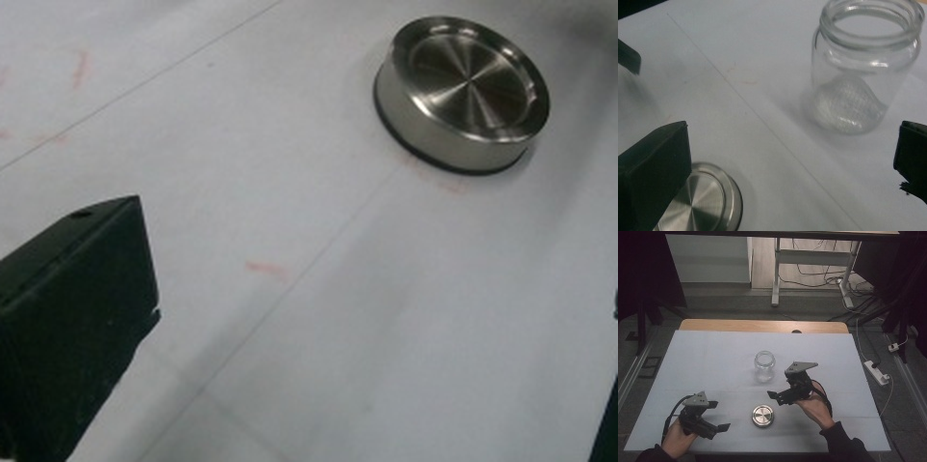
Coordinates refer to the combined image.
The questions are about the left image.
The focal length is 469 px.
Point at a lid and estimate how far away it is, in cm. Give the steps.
Pixel: (461, 91)
Edge pixels: (383, 58), (537, 135)
Span in the image = sqrt((537 - 383)**2 + (135 - 58)**2) = 172 px
Real span ~ 7.0 cm
Depth = focal length * real span / span in the image = 469 * 7.0 / 172 = 19.1 cm
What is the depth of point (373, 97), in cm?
20.0
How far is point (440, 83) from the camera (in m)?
0.187
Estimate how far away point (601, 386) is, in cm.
16.3
